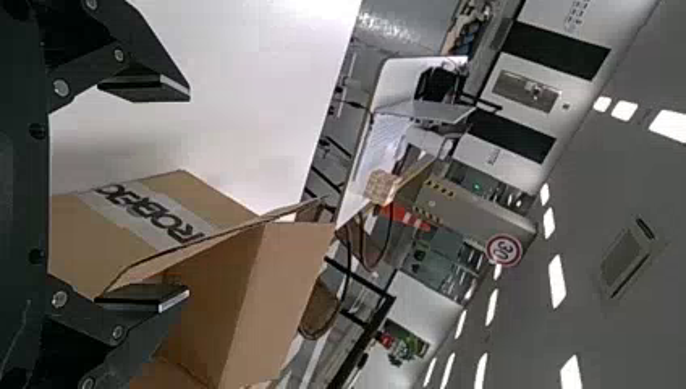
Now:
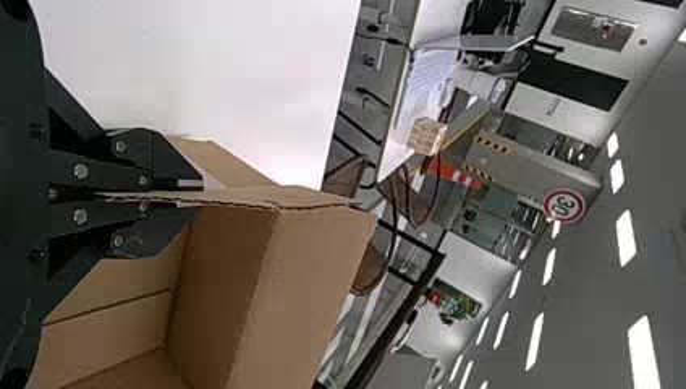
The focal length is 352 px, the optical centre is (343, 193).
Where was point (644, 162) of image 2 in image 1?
[570, 212]
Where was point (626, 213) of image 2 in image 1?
[557, 257]
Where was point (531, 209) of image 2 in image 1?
[475, 251]
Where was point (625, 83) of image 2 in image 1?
[553, 140]
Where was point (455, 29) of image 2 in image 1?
[409, 95]
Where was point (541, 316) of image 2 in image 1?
[484, 357]
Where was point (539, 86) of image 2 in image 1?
[482, 137]
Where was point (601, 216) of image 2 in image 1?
[535, 260]
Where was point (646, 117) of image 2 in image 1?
[571, 171]
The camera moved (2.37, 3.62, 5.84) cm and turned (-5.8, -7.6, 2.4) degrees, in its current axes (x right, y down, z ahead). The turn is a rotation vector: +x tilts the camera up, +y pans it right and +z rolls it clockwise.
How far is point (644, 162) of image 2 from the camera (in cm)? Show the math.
Same point in image 1: (570, 212)
Lens distortion: small
Without the rotation = (570, 212) rotated by (5.8, 7.6, -2.4) degrees = (643, 165)
Shift in y = 165 - 162 = 3 px, too small to triangulate
Depth: about 532.1 cm
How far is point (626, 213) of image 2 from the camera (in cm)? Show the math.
Same point in image 1: (557, 257)
Lens distortion: small
Without the rotation = (557, 257) rotated by (5.8, 7.6, -2.4) degrees = (626, 214)
Shift in y = 214 - 213 = 1 px, too small to triangulate
Depth: about 492.5 cm
